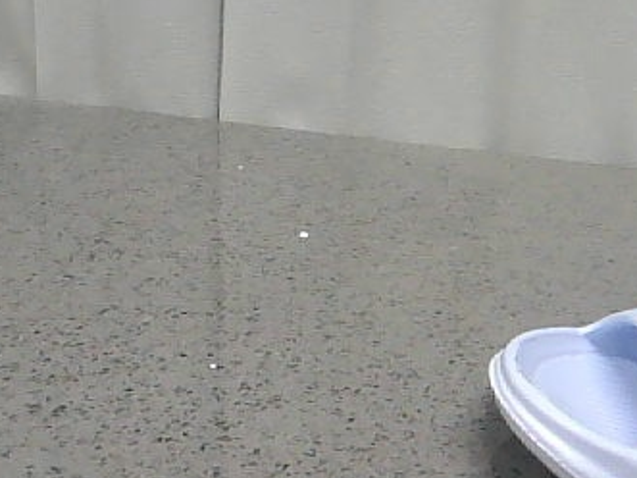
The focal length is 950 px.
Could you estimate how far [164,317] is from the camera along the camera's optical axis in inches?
14.38

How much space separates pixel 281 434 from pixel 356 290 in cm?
11.8

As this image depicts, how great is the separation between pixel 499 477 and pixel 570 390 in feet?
0.116

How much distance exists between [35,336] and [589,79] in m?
0.397

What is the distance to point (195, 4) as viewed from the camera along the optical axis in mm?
615

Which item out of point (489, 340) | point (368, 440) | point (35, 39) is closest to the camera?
point (368, 440)

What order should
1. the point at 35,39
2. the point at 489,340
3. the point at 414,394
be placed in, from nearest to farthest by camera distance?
the point at 414,394, the point at 489,340, the point at 35,39

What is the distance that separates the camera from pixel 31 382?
1.035 feet

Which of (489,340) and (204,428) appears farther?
(489,340)

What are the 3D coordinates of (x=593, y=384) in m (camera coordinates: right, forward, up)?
(0.087, 0.292, -0.046)

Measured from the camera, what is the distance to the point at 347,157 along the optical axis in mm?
586

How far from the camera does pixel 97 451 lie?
0.281m

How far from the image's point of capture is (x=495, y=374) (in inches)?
10.88

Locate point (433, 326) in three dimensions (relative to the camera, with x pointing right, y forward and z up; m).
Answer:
(0.046, 0.372, -0.035)

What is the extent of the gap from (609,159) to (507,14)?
116 mm

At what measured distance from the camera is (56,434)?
28.9cm

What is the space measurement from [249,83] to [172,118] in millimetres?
56

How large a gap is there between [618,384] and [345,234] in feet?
0.640

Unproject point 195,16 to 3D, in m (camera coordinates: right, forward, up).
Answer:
(-0.076, 0.618, 0.139)

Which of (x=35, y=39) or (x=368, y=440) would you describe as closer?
(x=368, y=440)

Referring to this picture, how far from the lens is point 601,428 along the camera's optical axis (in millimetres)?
262

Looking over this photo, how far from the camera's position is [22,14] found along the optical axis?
63.9 centimetres

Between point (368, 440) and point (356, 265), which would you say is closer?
point (368, 440)
